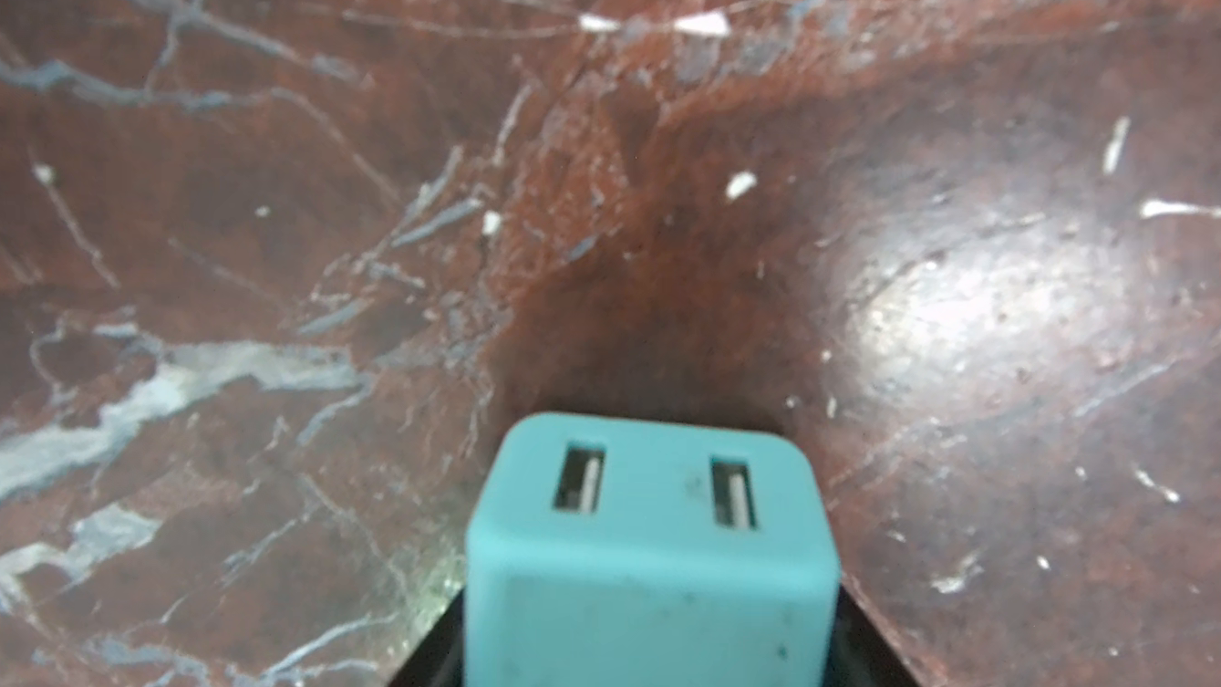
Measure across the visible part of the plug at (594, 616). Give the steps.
Actual size: about 4.0 cm
Edges: (464, 615), (832, 619)
Size in the image = sqrt((832 - 464)^2 + (619 - 615)^2) = 368 px
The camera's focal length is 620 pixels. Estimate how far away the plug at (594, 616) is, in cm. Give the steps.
Distance = focal length * actual size / size in the image = 620 * 4.0 / 368 = 6.7 cm
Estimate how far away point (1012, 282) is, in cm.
7.6
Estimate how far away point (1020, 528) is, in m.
0.089
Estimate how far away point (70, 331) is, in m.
0.084
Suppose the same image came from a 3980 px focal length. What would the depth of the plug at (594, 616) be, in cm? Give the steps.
Distance = focal length * actual size / size in the image = 3980 * 4.0 / 368 = 43.3 cm
